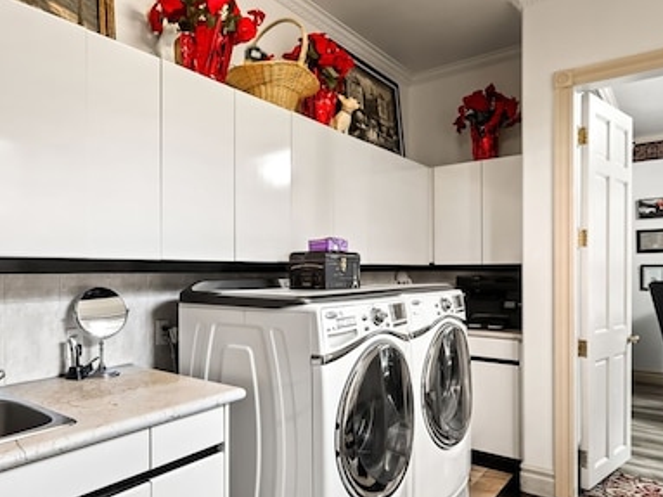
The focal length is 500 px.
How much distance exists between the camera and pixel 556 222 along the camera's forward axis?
3.00m

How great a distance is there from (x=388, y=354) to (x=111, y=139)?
1268mm

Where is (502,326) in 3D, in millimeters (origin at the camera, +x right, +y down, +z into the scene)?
(1096, 520, 3425)

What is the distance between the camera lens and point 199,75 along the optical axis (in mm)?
1927

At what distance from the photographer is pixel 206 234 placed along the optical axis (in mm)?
1910

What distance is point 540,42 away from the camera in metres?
3.13

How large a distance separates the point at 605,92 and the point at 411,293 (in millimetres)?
2443

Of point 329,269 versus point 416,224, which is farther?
point 416,224

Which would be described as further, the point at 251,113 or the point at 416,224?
the point at 416,224

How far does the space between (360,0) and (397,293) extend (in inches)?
74.9

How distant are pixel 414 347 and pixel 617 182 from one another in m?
2.01

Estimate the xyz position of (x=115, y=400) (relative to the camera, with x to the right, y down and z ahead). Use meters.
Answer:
(-0.66, 0.46, 1.41)

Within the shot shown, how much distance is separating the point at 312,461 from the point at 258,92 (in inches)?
61.8

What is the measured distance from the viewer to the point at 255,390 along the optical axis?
173 cm

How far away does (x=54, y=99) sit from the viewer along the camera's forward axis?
1.43m

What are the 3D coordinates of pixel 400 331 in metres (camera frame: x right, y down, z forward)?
(0.27, 0.34, 2.05)

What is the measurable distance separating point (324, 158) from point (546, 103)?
1380 millimetres

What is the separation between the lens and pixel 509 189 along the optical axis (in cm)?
342

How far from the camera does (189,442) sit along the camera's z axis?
1408 mm

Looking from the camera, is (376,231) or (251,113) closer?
(251,113)

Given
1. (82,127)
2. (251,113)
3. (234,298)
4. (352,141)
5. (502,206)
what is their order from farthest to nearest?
1. (502,206)
2. (352,141)
3. (251,113)
4. (234,298)
5. (82,127)

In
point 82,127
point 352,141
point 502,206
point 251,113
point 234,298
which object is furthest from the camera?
point 502,206

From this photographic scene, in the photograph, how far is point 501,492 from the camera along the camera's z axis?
294 cm
